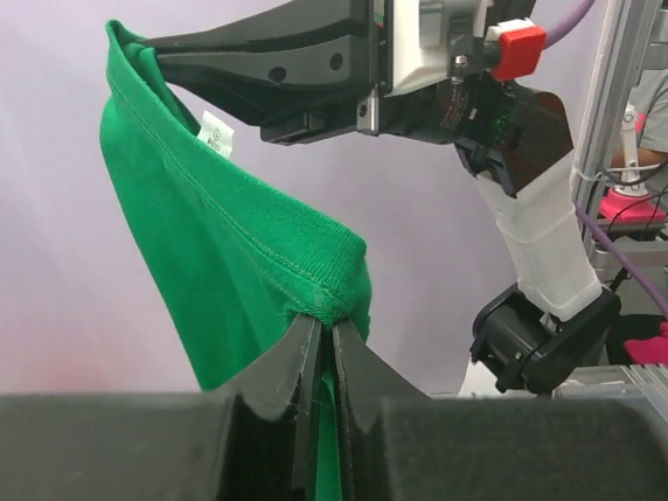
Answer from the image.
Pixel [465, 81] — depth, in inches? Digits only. 11.5
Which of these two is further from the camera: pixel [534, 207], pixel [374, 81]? pixel [534, 207]
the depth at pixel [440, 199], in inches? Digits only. 27.3
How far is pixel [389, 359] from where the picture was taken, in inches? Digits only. 33.0
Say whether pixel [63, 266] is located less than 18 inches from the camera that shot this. no
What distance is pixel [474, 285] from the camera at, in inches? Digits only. 30.4
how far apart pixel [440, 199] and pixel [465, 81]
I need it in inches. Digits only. 16.1
